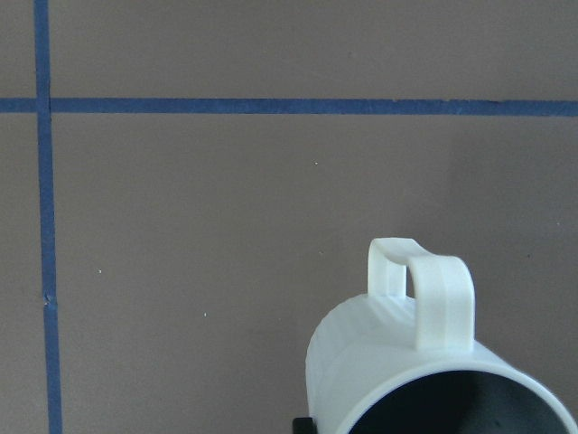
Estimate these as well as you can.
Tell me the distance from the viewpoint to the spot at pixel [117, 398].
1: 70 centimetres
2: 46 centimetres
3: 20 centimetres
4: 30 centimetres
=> 4
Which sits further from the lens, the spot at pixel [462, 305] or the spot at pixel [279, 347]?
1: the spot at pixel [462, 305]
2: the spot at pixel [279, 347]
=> 2
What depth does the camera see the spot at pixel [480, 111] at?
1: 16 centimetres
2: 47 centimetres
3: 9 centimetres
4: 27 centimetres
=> 4
